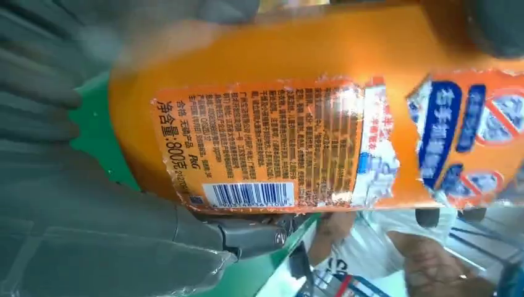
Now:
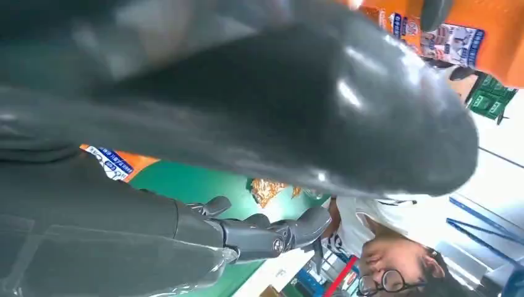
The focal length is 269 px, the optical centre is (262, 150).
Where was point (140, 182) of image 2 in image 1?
hidden
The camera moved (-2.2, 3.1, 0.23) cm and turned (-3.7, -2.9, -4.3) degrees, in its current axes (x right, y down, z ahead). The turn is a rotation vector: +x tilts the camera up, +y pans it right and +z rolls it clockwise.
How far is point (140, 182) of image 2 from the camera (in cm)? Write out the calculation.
Same point in image 1: hidden, so can't triangulate
Depth ≈ 32.7 cm
